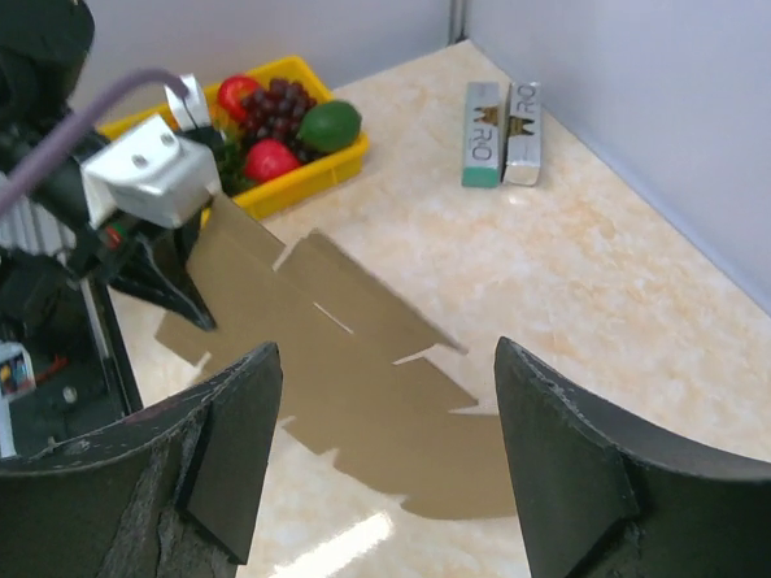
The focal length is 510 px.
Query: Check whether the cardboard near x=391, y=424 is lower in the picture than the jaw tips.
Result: yes
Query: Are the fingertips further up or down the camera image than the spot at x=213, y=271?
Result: down
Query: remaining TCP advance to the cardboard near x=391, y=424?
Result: 0.084 m
